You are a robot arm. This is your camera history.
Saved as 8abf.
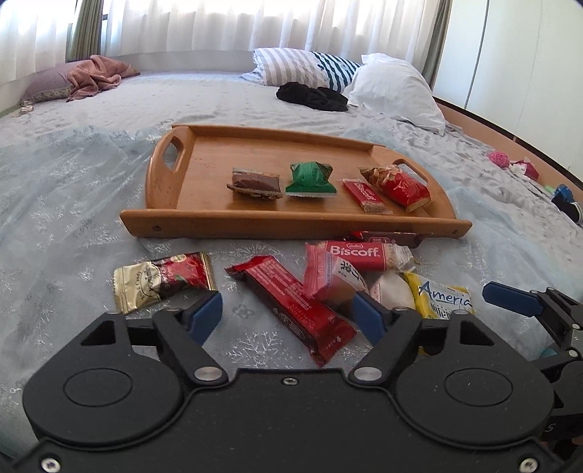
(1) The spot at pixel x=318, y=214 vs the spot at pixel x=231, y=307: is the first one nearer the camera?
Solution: no
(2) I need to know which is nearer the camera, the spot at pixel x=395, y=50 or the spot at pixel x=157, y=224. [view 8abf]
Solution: spot at pixel x=157, y=224
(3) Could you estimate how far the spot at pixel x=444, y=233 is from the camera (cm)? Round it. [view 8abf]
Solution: 28
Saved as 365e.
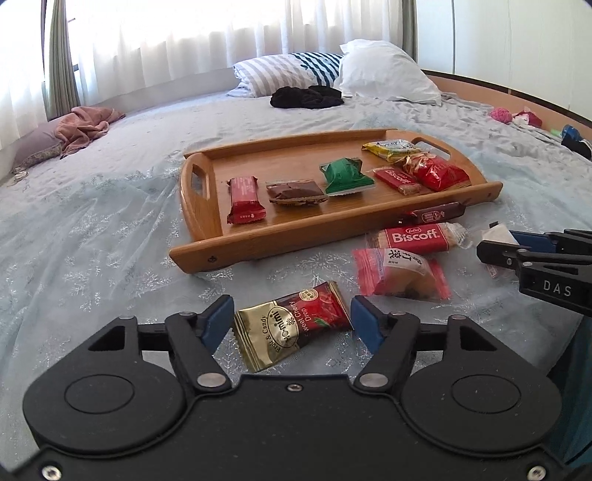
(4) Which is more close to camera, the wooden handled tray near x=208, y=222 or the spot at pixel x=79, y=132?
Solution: wooden handled tray near x=208, y=222
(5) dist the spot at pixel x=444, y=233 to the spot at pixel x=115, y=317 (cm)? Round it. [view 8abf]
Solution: 32
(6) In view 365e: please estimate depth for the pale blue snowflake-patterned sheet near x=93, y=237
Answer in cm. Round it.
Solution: 26
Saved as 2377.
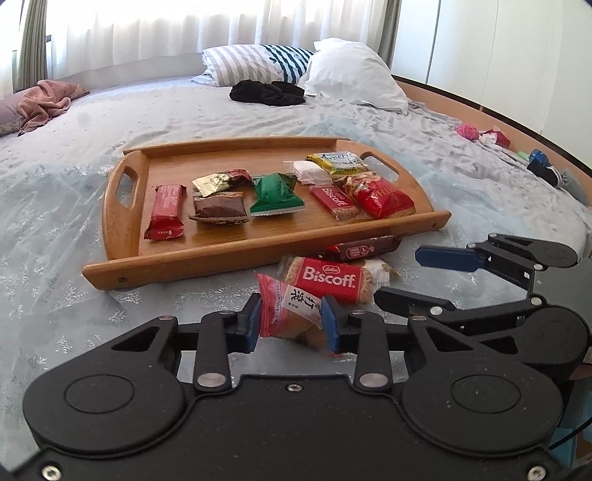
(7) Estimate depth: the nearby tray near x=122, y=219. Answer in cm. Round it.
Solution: 22
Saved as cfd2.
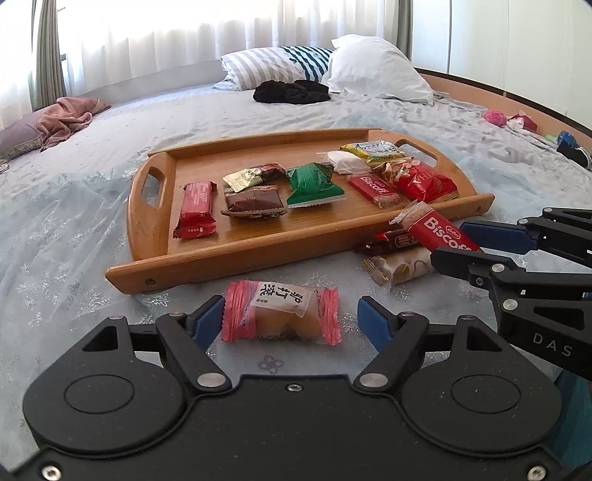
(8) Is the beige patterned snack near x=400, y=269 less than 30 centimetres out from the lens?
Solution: yes
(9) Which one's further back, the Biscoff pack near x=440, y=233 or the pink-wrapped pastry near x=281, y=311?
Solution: Biscoff pack
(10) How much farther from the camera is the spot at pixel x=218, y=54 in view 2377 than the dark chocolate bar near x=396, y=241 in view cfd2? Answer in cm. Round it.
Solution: 86
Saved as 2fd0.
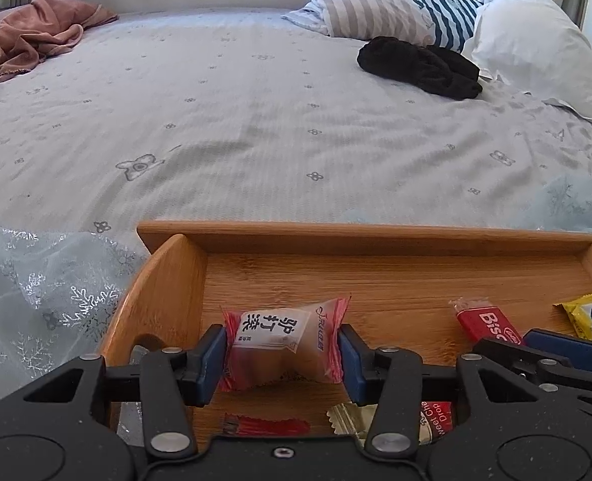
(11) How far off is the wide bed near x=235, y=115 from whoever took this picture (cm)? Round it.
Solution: 40
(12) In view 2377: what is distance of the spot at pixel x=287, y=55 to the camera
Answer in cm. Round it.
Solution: 120
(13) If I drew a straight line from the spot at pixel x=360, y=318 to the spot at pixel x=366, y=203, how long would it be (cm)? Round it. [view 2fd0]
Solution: 12
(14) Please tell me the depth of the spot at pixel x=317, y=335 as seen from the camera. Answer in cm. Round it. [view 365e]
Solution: 16
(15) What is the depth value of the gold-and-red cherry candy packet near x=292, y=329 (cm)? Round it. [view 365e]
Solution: 15
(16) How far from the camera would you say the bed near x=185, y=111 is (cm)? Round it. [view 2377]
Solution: 63
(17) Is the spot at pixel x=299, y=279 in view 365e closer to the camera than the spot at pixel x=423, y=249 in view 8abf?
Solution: yes
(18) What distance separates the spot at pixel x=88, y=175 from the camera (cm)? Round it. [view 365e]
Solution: 46
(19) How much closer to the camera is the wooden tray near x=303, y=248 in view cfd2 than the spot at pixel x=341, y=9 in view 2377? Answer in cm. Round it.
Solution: 117
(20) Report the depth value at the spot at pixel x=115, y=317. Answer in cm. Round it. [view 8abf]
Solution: 8
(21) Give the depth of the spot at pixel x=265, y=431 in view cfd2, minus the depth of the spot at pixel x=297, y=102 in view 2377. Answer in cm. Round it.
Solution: -77
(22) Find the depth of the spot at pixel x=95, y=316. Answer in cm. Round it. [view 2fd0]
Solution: 16
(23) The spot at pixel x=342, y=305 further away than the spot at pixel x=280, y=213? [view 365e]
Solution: no
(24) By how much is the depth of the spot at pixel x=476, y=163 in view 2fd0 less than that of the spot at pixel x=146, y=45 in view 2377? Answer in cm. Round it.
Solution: 76
